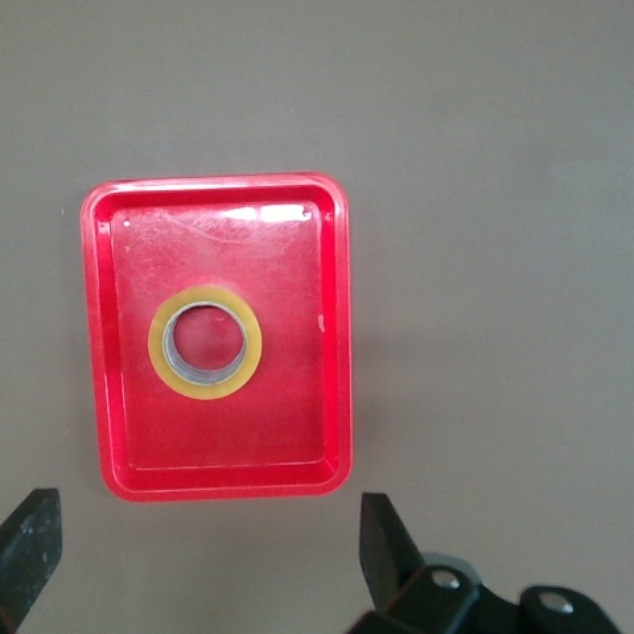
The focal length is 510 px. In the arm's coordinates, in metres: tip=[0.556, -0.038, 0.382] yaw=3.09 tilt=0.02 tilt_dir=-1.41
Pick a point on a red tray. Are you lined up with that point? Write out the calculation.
Red tray: at (217, 276)
Spot straight below the gripper: (237, 341)
Offset right in the picture: about -0.021 m
Offset up in the picture: about 0.070 m
Picture right, in the arm's axes = (cos(yaw), sin(yaw)) = (cos(3.09), sin(3.09)) = (-0.999, 0.052)
Picture up, in the arm's axes = (-sin(yaw), cos(yaw)) = (-0.052, -0.999)
Move = offset right * picture right + offset up * picture up = -0.021 * (-0.999, 0.052) + 0.070 * (-0.052, -0.999) = (0.017, -0.071) m
Goal = tip + move = (0.556, -0.038) + (0.017, -0.071) = (0.573, -0.109) m
Length of the move = sqrt(0.017^2 + (-0.071)^2) = 0.073 m
Lined up (within 0.02 m)? 0.073 >= 0.02, so no
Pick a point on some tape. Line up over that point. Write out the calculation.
Tape: at (197, 383)
Spot straight below the gripper: (237, 341)
Offset right in the picture: about -0.039 m
Offset up in the picture: about -0.035 m
Picture right, in the arm's axes = (cos(yaw), sin(yaw)) = (cos(3.09), sin(3.09)) = (-0.999, 0.052)
Picture up, in the arm's axes = (-sin(yaw), cos(yaw)) = (-0.052, -0.999)
Move = offset right * picture right + offset up * picture up = -0.039 * (-0.999, 0.052) + (-0.035) * (-0.052, -0.999) = (0.041, 0.033) m
Goal = tip + move = (0.556, -0.038) + (0.041, 0.033) = (0.597, -0.005) m
Length of the move = sqrt(0.041^2 + 0.033^2) = 0.053 m
Lined up to begin with (within 0.02 m)? 0.053 >= 0.02, so no
